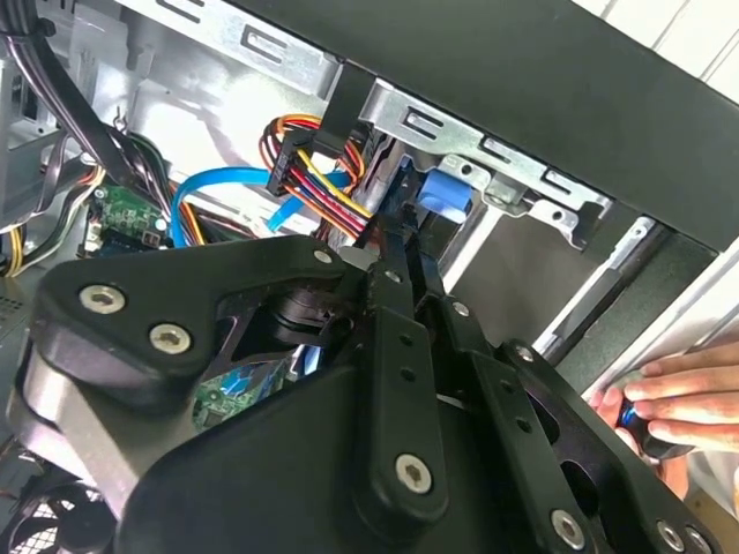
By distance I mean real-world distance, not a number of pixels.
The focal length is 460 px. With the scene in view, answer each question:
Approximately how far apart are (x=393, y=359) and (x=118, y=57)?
223 mm

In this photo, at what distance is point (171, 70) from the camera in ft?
0.91

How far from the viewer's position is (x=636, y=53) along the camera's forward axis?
11.7 cm

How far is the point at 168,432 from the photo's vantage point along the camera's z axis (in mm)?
67

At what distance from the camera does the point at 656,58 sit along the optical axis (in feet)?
0.39

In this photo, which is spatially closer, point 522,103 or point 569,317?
point 522,103

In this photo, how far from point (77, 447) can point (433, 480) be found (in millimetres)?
52

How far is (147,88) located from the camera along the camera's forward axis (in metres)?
0.28

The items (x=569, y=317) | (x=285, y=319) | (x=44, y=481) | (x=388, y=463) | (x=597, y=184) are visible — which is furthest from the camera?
(x=44, y=481)

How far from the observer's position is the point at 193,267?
8.6 cm

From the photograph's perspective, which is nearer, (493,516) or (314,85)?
(493,516)

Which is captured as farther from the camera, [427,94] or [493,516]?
[427,94]

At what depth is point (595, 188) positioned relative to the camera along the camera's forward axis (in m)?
0.14

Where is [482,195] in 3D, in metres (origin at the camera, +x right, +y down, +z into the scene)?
(0.038, -0.026, 0.153)

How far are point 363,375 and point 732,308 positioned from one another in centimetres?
41.3

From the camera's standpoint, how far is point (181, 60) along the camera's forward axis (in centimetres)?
27.5

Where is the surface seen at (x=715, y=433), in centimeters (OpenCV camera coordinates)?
(25.8, 11.8, 33.5)

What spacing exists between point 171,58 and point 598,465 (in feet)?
0.98

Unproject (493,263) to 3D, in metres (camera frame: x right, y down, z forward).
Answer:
(0.076, -0.007, 0.275)

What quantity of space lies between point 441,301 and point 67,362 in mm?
89

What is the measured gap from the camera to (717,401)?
33.0cm

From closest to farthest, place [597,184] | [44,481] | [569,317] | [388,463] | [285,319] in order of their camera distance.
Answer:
[388,463], [285,319], [597,184], [569,317], [44,481]
